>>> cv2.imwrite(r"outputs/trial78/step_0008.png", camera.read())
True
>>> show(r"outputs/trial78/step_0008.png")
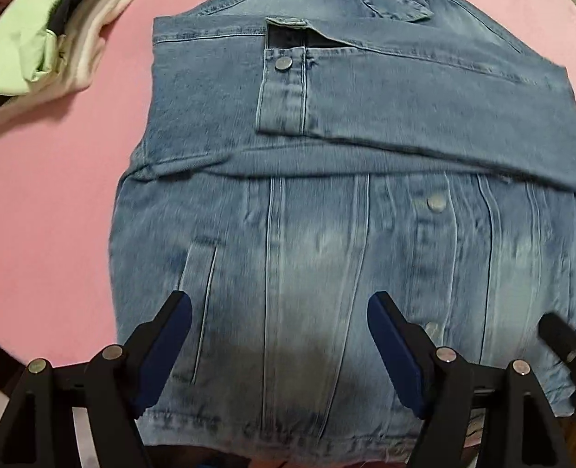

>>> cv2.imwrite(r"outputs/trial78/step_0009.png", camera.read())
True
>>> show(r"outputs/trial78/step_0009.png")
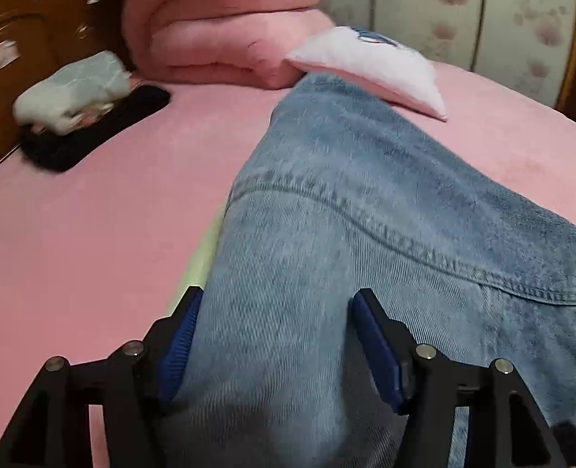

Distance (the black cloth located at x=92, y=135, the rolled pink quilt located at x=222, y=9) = 40.2 centimetres.
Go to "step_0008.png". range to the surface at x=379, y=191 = 21.9 centimetres.
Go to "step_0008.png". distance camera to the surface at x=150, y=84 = 25.2 centimetres.
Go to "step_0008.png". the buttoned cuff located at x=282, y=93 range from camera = 23.7 centimetres.
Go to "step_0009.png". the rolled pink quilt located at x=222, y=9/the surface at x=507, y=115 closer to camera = The rolled pink quilt located at x=222, y=9.
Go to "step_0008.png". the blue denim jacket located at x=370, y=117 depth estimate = 22.9 centimetres.
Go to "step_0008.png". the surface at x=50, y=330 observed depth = 21.1 centimetres.
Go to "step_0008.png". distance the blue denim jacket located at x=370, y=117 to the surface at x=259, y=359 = 22.1 centimetres.
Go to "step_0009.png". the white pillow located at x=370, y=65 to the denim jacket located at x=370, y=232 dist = 55.3 centimetres.
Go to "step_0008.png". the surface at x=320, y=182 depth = 22.3 centimetres.
